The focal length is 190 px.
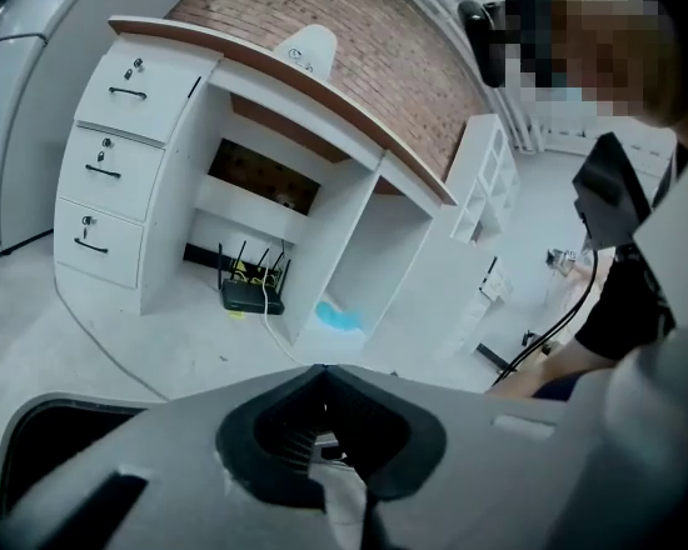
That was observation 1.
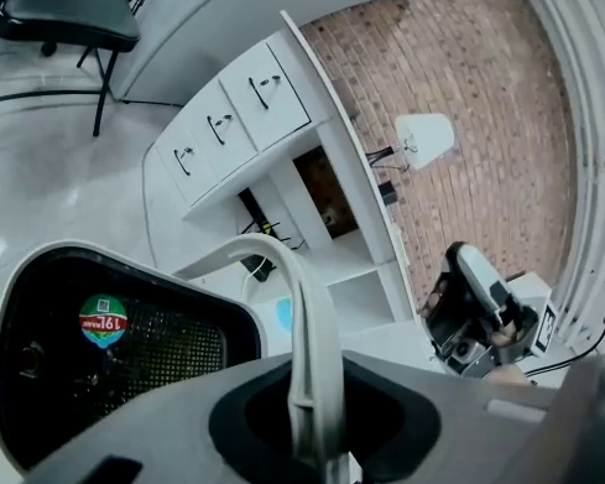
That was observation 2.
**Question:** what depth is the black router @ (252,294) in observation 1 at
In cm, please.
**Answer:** 74.0

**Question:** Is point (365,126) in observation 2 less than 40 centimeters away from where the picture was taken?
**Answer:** no

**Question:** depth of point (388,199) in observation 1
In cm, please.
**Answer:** 93.2

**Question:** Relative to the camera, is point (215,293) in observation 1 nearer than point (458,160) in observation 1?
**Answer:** yes

